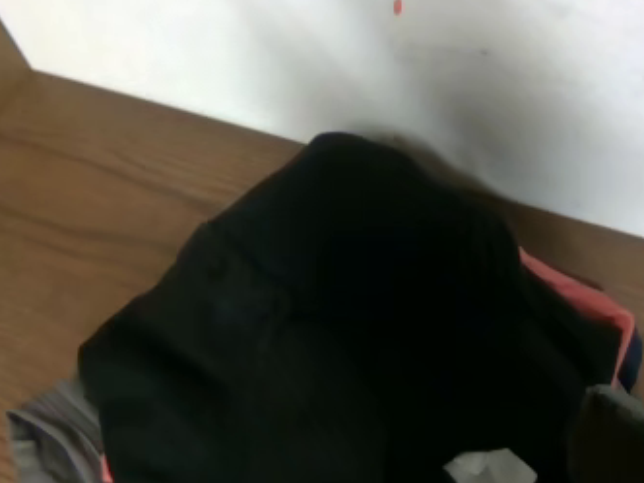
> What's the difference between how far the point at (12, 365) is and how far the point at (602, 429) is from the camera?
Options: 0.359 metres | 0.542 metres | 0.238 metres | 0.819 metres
0.359 metres
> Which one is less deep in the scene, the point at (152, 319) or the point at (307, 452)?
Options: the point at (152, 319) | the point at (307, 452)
the point at (307, 452)
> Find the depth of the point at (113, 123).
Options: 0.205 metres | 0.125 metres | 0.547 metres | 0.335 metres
0.547 metres
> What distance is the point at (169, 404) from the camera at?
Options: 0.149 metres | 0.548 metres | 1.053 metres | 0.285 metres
0.285 metres
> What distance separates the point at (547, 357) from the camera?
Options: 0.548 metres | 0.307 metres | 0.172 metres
0.307 metres
